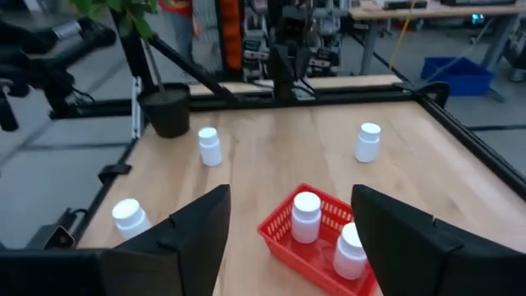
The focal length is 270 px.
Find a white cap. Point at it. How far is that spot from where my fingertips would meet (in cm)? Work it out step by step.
Where the fingertips would meet: pixel (289, 194), depth ≈ 10.9 cm
White cap: pixel (307, 201), depth ≈ 35.5 cm
Ahead = object depth − fingertip depth = 35.5 − 10.9 = 24.6 cm
Right of the fingertips ≈ 4.9 cm
Down from the fingertips ≈ 5.2 cm
Straight-line distance = √(ahead² + right² + down²) = √(24.6² + 4.9² + 5.2²) = 25.6 cm
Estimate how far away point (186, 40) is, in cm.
261.0
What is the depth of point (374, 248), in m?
0.087
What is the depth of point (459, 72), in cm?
246.9
